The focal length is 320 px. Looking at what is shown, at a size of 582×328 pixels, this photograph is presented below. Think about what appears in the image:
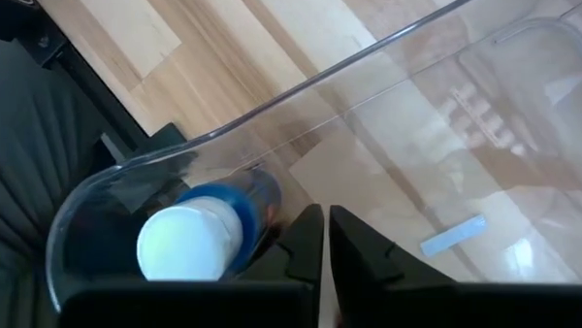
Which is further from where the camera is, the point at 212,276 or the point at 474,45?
the point at 474,45

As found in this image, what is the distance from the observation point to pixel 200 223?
0.091m

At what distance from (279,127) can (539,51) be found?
0.150 m

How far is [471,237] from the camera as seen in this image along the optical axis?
0.180m

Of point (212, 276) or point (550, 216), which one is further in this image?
point (550, 216)

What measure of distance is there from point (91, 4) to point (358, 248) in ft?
0.721

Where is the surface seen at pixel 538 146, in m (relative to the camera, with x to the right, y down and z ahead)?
(0.139, -0.010, 0.173)

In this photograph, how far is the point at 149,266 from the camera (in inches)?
3.56

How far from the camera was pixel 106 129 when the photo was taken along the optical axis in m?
0.200

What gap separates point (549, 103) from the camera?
0.562 ft

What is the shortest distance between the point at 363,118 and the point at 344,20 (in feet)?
0.188

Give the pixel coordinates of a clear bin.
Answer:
(306, 84)

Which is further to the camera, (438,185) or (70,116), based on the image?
(70,116)

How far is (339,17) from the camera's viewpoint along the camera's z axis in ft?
0.592

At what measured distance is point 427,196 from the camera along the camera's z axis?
7.15 inches

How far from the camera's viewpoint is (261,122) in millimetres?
189

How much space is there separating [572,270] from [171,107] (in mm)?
253

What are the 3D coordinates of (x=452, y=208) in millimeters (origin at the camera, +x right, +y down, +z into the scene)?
(93, 26, 180)

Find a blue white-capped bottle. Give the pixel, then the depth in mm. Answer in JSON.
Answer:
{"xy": [188, 242], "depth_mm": 90}
